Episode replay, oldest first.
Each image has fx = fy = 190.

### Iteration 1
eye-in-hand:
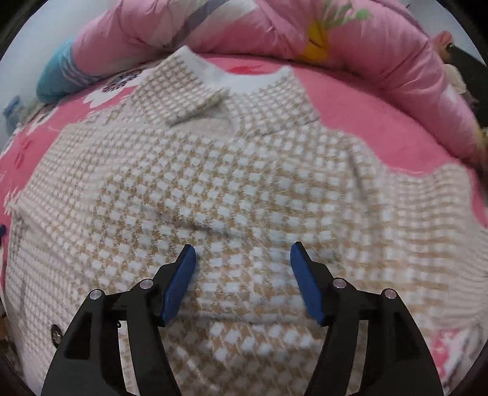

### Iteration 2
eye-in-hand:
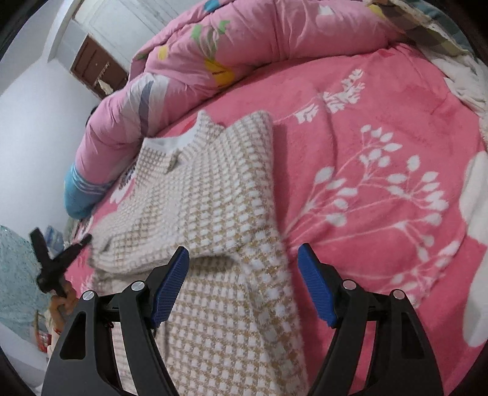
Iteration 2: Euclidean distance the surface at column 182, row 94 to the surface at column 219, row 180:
35.1 centimeters.
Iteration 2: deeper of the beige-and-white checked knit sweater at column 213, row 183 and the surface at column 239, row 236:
The beige-and-white checked knit sweater at column 213, row 183.
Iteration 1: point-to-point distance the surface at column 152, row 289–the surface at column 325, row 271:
8.2 centimeters.
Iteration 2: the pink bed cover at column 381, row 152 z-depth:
14.5 centimeters.
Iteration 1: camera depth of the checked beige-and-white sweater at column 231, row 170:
13.8 centimeters.
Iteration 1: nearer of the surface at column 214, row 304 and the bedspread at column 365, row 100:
The surface at column 214, row 304.
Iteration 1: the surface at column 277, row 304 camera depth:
9.1 centimeters.
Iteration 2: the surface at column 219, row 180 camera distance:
20.7 centimeters.
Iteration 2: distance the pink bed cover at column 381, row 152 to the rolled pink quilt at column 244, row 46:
36.7 centimeters.
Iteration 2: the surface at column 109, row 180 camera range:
60.3 centimeters.
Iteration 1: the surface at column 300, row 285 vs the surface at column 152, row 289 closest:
The surface at column 152, row 289.
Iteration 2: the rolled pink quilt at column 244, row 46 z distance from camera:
31.2 centimeters.
